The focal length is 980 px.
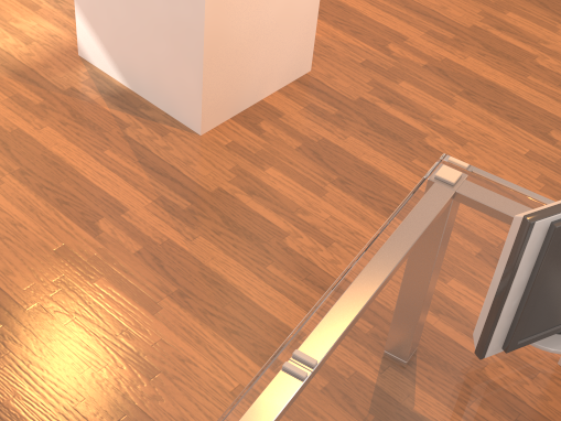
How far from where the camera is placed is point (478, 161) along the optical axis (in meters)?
3.69

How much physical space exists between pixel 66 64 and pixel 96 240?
3.34ft

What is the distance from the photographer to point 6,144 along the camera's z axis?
3530mm

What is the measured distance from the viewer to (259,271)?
3.17 meters

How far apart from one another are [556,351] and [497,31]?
8.58 ft

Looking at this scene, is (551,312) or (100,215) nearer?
(551,312)

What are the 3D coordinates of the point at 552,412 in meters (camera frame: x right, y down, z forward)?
(0.53, 0.40, 1.91)

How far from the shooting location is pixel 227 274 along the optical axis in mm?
3144

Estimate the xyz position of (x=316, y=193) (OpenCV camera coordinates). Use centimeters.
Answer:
(13, -6, 348)

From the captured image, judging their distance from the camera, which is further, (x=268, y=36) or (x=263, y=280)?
(x=268, y=36)

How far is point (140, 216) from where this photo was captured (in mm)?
3312

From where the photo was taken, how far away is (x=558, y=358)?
6.61ft

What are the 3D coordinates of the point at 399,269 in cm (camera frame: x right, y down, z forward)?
(26, 13, 217)

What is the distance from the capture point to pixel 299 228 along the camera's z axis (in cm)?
333

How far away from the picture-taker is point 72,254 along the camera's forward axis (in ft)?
10.3

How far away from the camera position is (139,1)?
3.53m

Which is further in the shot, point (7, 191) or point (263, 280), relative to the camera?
point (7, 191)

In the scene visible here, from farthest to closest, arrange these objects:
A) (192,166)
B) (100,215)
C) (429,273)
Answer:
1. (192,166)
2. (100,215)
3. (429,273)

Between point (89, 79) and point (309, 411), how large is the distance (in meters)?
2.33

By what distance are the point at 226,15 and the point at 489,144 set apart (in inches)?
44.3

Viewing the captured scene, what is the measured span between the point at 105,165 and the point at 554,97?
1.84m

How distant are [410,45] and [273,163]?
1.02m

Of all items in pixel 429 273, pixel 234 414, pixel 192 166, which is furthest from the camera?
pixel 192 166
